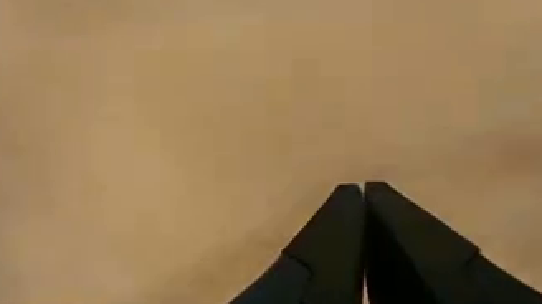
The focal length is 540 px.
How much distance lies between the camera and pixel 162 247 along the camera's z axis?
0.15 m

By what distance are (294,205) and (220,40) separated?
5.5 centimetres

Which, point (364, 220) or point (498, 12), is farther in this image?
point (498, 12)

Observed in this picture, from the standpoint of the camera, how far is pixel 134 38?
0.531ft

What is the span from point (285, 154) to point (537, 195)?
0.269 ft

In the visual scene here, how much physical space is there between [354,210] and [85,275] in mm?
90

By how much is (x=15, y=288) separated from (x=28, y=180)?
0.03 metres

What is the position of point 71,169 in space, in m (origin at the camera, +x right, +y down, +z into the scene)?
(-0.055, 0.005, 0.153)

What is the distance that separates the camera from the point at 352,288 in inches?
2.55

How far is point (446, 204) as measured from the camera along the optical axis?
16.2 cm

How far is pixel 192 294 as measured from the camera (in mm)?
148

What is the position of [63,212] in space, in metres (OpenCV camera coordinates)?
(-0.057, 0.016, 0.151)

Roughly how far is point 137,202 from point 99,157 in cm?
1.7

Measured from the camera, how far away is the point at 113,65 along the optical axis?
6.28 inches

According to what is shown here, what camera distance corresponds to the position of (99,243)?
14.9 cm

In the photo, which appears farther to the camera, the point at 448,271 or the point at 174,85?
the point at 174,85

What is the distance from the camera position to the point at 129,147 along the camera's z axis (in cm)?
15.5

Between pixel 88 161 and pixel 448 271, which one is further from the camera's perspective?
pixel 88 161

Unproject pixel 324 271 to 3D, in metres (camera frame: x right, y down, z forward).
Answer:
(0.007, 0.015, 0.068)

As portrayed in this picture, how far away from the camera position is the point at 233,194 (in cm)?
15.5

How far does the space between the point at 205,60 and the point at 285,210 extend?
51mm
